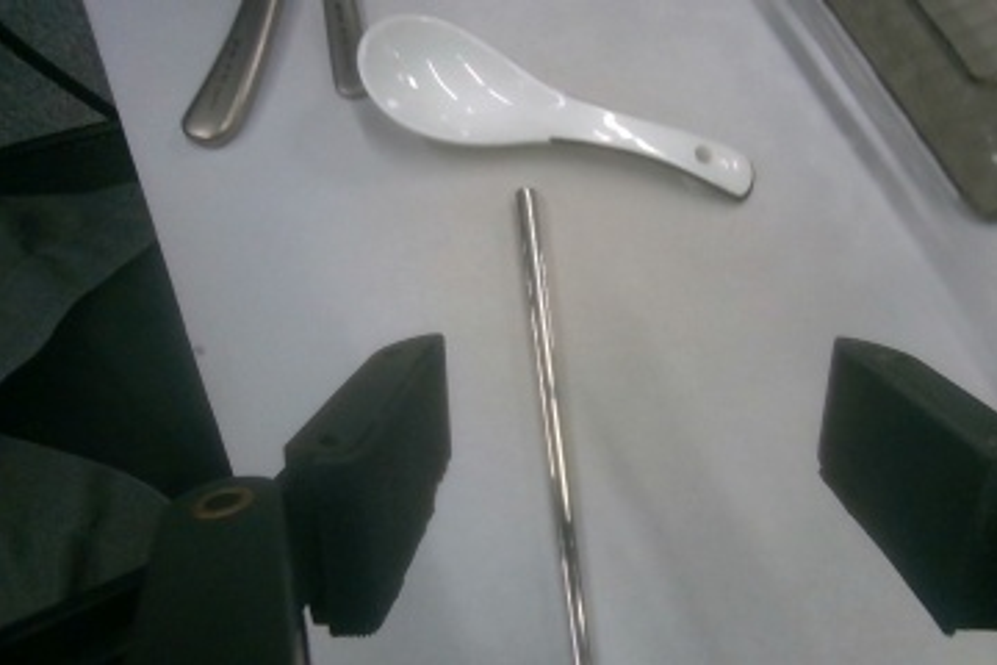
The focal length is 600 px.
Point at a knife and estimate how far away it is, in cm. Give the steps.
Pixel: (220, 103)
Endpoints: (218, 61), (258, 81)
Size in pixels = sqrt((258 - 218)**2 + (81 - 61)**2) = 45 px
True size ~ 1.6 cm
Depth = focal length * true size / size in pixels = 600 * 1.6 / 45 = 21.3 cm
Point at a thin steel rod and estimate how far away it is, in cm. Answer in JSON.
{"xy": [527, 198], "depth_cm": 20.1}
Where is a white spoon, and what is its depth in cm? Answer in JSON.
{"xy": [452, 90], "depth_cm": 20.3}
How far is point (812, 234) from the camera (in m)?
0.20
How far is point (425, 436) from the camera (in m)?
0.09
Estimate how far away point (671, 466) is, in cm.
18.1
